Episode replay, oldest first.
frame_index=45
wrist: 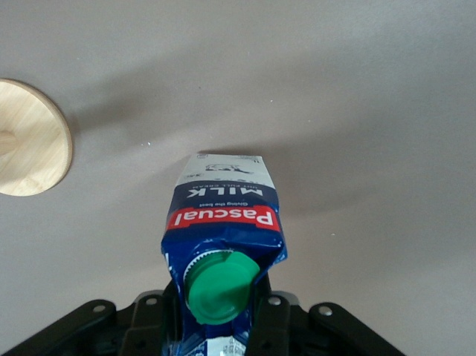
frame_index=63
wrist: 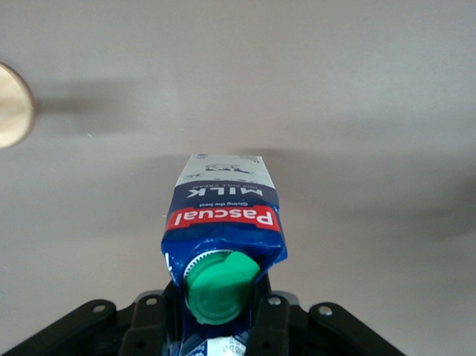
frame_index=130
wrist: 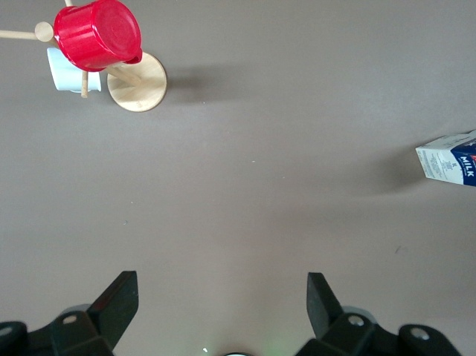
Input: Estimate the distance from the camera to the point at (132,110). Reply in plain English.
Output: About 615 mm.
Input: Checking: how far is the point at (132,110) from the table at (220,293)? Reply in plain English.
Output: About 460 mm.
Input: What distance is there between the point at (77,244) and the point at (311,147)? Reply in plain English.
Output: It's about 582 mm.
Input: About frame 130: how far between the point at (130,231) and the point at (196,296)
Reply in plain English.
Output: Somewhere around 215 mm.
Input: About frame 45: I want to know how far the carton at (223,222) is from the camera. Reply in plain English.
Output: Close to 137 mm.
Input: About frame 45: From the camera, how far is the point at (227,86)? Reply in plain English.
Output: Depth: 295 mm.
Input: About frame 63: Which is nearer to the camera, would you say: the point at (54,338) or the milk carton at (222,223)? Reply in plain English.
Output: the point at (54,338)
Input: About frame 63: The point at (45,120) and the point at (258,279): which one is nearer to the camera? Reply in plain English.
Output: The point at (258,279) is the nearer one.
